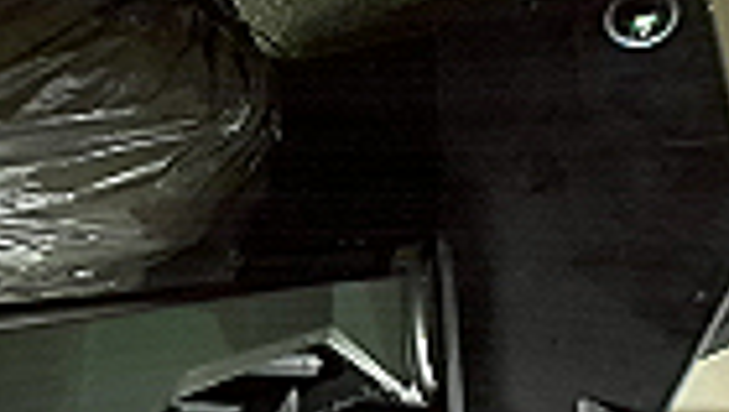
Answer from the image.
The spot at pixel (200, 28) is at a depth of 29.3 cm.
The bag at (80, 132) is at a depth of 25.3 cm.
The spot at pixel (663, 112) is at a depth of 33.9 cm.
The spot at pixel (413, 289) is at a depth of 31.1 cm.
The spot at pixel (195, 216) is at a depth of 32.8 cm.
